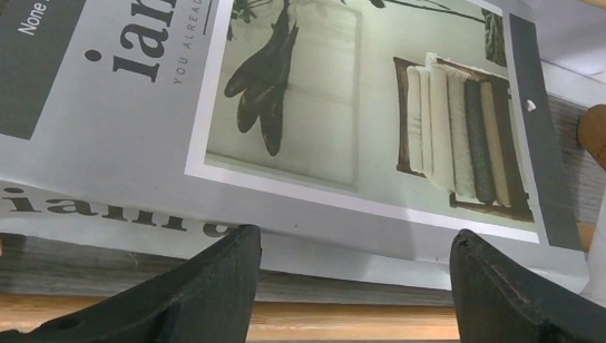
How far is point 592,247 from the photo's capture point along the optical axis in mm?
194

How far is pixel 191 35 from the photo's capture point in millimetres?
173

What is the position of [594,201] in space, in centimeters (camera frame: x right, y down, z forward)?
(18.9, 1.9, 29.2)

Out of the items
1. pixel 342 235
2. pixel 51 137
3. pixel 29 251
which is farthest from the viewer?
pixel 29 251

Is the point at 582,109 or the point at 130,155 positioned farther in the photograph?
the point at 582,109

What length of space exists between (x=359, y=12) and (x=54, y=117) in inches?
4.97

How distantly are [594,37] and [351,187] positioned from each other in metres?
0.190

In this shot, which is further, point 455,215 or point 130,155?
point 455,215

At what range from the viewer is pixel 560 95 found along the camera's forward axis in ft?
0.951

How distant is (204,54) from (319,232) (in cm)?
7.3

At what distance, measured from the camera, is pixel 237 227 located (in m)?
0.145

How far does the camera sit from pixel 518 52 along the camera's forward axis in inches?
9.32

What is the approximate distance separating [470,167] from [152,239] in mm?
125

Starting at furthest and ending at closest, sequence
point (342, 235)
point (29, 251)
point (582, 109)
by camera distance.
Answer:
point (582, 109) → point (29, 251) → point (342, 235)

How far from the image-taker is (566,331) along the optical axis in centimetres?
6.5

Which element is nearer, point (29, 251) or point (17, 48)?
point (17, 48)

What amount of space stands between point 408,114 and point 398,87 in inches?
0.51

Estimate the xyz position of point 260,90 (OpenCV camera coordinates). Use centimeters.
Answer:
(-1.5, -2.9, 17.5)

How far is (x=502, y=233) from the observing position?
0.184 m

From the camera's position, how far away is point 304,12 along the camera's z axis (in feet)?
0.648

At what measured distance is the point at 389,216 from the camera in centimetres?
17.2

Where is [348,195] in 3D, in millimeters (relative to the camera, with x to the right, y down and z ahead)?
(16, 8, 170)

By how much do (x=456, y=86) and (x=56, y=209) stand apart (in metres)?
0.162
